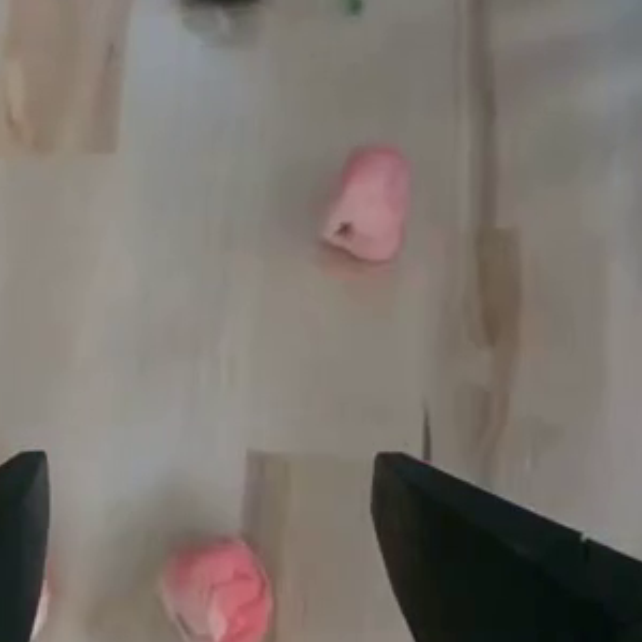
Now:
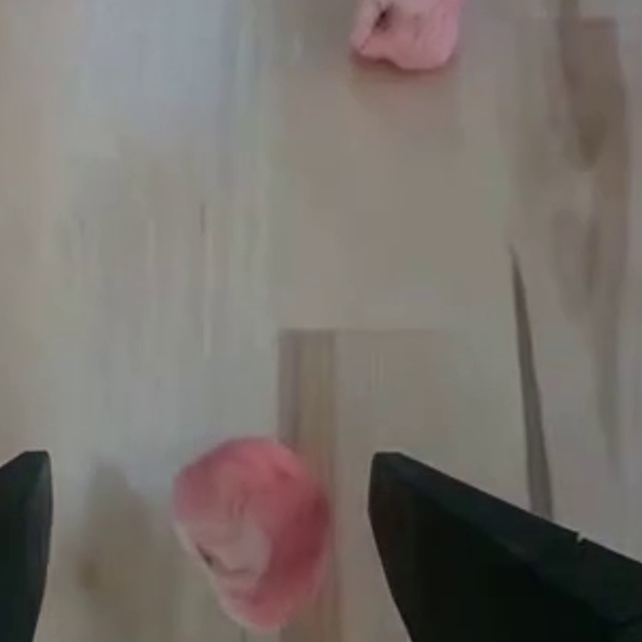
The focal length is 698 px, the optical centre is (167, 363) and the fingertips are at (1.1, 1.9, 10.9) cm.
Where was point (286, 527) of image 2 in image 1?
[239, 610]
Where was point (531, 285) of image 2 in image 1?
[436, 433]
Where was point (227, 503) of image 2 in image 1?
[200, 591]
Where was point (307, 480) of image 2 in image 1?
[256, 578]
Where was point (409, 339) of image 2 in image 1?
[343, 468]
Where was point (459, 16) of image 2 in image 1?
[402, 221]
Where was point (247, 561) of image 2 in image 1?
[210, 630]
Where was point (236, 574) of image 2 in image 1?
[202, 639]
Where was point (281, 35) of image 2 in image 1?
[270, 218]
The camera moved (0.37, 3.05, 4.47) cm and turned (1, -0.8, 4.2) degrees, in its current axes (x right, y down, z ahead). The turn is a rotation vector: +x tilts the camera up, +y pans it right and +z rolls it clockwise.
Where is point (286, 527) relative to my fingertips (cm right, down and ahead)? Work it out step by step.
In image 1: (239, 610)
Lens distortion: small
Corrected for the turn = (239, 610) rotated by (-1, 0.8, -4.2) degrees = (268, 618)
Shift in y = 618 − 527 = 91 px
Pixels from centre = 618 − 363 = 255 px
Depth = (focal length × move down − pixels from centre × move ahead) / shift = (698 × 3.05 − 255 × 4.47) / 91 = (2128.9 − 1139.85) / 91 = 989.05 / 91 = 10.9 cm
Right of the camera = (x − centre x) × depth / focal length = (286 − 167) × 10.9 / 698 = 1.9 cm
Down from the camera = (y − centre y) × depth / focal length = (527 − 363) × 10.9 / 698 = 2.6 cm
From the fingertips = (right, down, depth) − fingertips = (1.9, 2.6, 10.9) − (1.1, 1.9, 10.9) = (0.8, 0.7, 0.0) cm
Would closing now pinch that exact spot? yes
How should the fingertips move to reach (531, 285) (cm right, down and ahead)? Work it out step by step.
In image 1: (436, 433)
Lens distortion: small
Corrected for the turn = (436, 433) rotated by (-1, 0.8, -4.2) degrees = (453, 425)
Shift in y = 425 − 285 = 140 px
Pixels from centre = 425 − 363 = 62 px
Depth = (focal length × move down − pixels from centre × move ahead) / shift = (698 × 3.05 − 62 × 4.47) / 140 = (2128.9 − 277.14) / 140 = 1851.76 / 140 = 13.2 cm
Right of the camera = (x − centre x) × depth / focal length = (531 − 167) × 13.2 / 698 = 6.9 cm
Down from the camera = (y − centre y) × depth / focal length = (285 − 363) × 13.2 / 698 = -1.5 cm
From the fingertips = (right, down, depth) − fingertips = (6.9, -1.5, 13.2) − (1.1, 1.9, 10.9) = (5.8, -3.4, 2.3) cm
Would closing now pinch that exact spot? no
